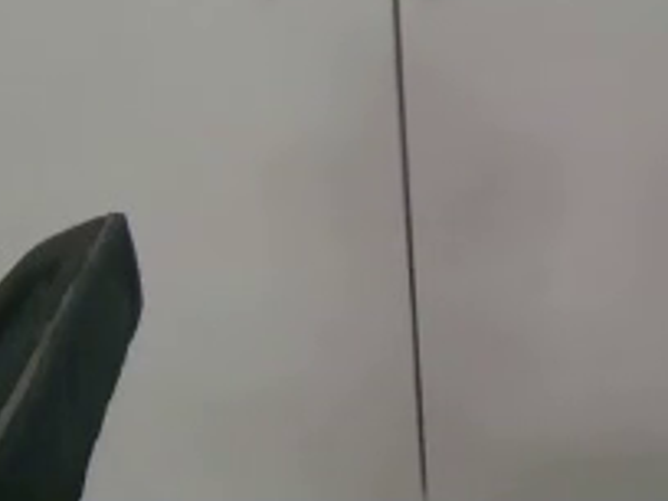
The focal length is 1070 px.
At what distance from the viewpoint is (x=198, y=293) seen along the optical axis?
664 mm

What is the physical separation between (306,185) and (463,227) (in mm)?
93

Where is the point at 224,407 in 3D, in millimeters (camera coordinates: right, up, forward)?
(-71, -107, 723)

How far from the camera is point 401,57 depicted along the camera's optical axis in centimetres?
55.7

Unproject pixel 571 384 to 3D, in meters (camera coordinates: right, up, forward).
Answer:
(0.157, -0.089, 0.684)

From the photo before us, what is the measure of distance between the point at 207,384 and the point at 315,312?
98 millimetres

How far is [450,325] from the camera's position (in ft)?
2.172

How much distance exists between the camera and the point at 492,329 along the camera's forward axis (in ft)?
2.167

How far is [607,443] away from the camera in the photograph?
0.713 meters

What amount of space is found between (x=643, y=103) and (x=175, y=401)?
0.364m

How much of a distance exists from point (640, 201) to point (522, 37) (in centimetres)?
12.3

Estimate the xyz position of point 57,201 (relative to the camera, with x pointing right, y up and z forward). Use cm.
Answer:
(-15.6, 2.6, 63.3)

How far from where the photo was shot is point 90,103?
59.1 cm

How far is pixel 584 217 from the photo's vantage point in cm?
60.2

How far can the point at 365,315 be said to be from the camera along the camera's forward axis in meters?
0.663

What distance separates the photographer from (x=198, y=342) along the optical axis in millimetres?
688

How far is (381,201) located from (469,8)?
128mm
